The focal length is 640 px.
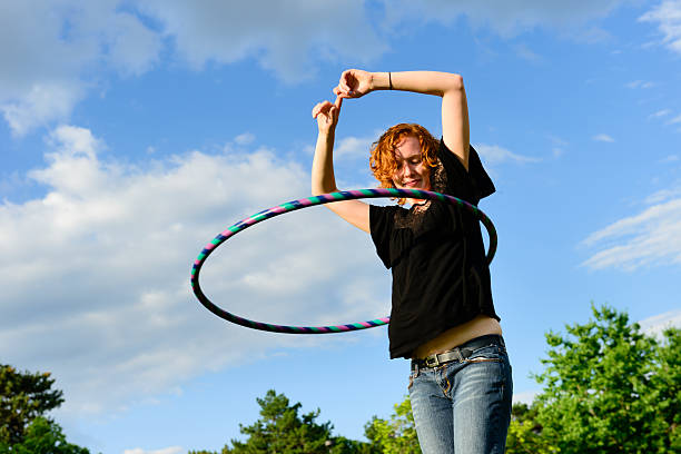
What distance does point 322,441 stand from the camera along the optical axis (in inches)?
1804

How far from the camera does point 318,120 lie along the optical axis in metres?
4.21

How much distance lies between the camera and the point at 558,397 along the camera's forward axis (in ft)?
96.7

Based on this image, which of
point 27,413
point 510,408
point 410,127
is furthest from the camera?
point 27,413

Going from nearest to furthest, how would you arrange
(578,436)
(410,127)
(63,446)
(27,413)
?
(410,127) < (578,436) < (63,446) < (27,413)

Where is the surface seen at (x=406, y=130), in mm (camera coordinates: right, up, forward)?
(404, 588, 3895)

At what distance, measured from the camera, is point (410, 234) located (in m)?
3.62

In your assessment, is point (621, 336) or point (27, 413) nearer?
point (621, 336)

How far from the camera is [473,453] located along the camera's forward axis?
10.2 feet

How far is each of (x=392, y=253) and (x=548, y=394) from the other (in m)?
28.8

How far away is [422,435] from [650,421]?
2889 centimetres

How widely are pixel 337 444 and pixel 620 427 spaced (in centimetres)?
2333

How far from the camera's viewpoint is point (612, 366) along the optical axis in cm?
2845

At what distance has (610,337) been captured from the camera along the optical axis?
101ft

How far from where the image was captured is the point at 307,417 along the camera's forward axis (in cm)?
4828

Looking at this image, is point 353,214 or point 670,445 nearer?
point 353,214

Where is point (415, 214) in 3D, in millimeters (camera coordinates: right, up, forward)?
(445, 76, 3779)

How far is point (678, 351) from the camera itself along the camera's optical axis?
1177 inches

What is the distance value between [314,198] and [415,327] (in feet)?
3.93

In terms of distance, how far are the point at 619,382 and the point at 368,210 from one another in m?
28.3

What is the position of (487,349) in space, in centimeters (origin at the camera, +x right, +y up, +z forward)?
(75, -62, 323)

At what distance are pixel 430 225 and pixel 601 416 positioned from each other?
91.5ft

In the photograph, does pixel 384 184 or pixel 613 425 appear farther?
pixel 613 425
